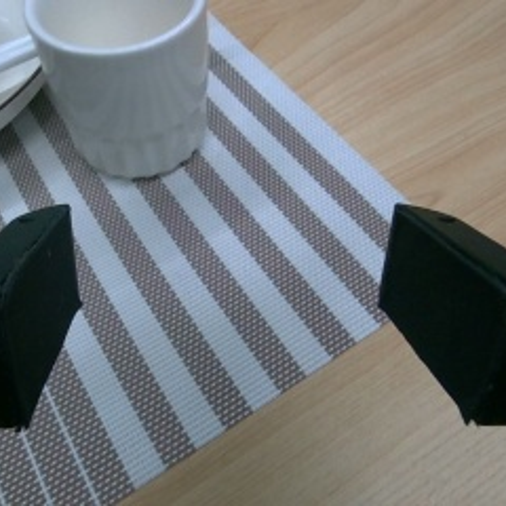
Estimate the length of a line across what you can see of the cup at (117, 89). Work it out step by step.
True size ~ 5.8 cm
Edges: (51, 89), (205, 89)
Size in pixels = 205 - 51 = 154 px
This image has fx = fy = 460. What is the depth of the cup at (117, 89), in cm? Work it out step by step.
Depth = focal length * true size / size in pixels = 460 * 5.8 / 154 = 17.3 cm
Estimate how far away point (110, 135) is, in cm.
17.5
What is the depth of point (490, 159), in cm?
20.5
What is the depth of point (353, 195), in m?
0.197
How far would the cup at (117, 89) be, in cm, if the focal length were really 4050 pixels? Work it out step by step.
Depth = focal length * true size / size in pixels = 4050 * 5.8 / 154 = 152.5 cm
